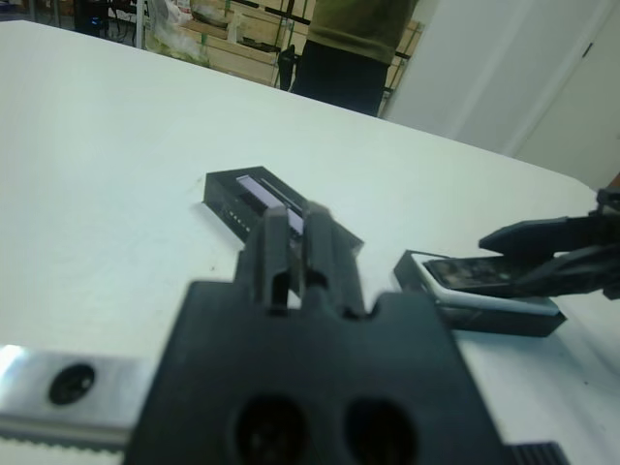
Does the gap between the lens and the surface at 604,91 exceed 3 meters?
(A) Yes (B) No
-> B
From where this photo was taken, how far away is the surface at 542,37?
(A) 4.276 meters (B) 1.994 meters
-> B
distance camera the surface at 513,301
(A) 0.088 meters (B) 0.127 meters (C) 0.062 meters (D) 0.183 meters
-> D
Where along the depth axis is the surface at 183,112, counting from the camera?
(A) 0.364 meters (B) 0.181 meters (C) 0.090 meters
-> A
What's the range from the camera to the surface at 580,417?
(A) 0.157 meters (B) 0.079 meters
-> A
